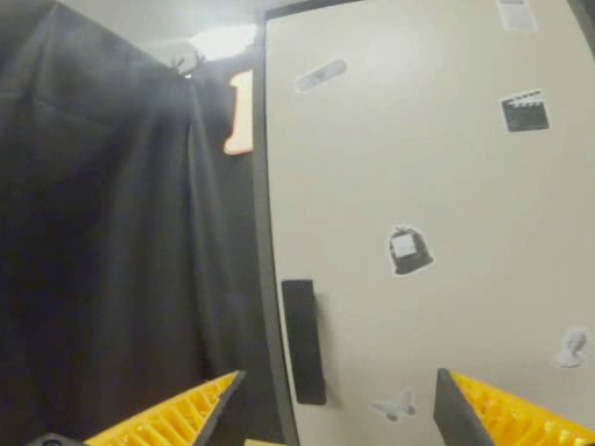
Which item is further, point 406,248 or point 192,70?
point 192,70

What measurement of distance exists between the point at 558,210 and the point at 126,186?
3.077ft

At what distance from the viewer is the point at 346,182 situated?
1.180ft

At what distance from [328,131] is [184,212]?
0.79 m

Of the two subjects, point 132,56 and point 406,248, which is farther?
point 132,56

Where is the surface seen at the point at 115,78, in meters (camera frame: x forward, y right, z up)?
(0.889, -0.509, 0.442)

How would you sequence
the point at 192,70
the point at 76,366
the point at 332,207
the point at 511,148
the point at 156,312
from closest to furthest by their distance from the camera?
the point at 511,148, the point at 332,207, the point at 76,366, the point at 156,312, the point at 192,70

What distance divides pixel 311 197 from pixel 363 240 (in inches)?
2.82

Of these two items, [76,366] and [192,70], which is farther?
[192,70]

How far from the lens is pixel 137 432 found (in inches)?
3.97

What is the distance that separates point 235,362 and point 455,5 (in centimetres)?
102.4

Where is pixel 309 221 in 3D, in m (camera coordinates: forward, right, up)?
(0.373, 0.011, 0.001)

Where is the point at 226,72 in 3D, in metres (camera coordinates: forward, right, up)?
(1.129, -0.242, 0.549)

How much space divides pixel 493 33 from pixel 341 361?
1.348 ft

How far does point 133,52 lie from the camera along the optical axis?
93.7cm

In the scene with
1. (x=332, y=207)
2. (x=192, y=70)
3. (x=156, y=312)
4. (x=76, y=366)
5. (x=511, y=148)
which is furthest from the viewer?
(x=192, y=70)

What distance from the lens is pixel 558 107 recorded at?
0.28m

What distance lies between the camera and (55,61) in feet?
2.31

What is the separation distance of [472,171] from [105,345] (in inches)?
34.38

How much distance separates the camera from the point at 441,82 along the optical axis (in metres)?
0.32

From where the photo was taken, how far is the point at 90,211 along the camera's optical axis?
2.691 ft

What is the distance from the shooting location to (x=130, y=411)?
0.78 m

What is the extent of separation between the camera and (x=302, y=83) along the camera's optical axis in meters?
0.39
